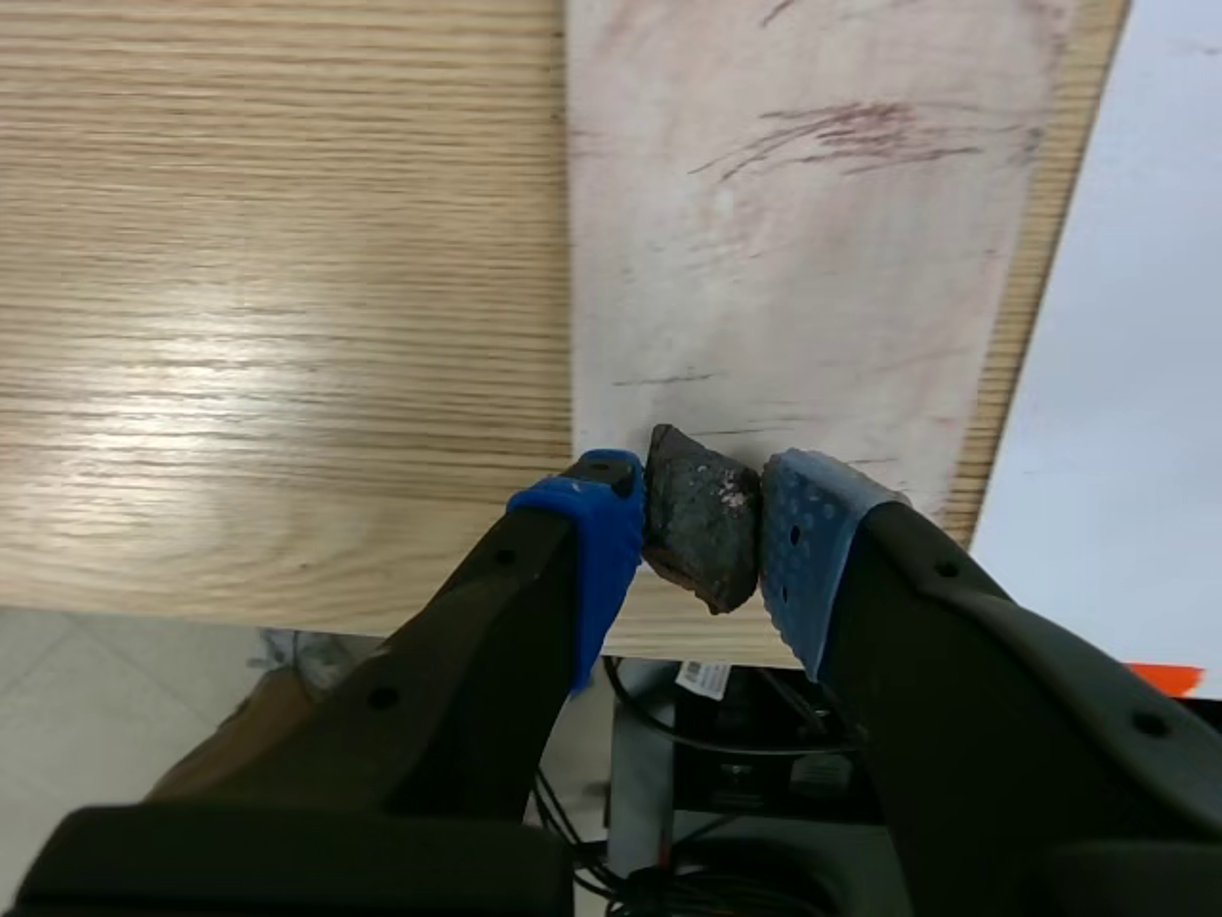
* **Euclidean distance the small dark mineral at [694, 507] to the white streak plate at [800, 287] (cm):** 5.0
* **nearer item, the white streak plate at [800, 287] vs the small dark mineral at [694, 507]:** white streak plate
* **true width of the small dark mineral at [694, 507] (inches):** 0.9
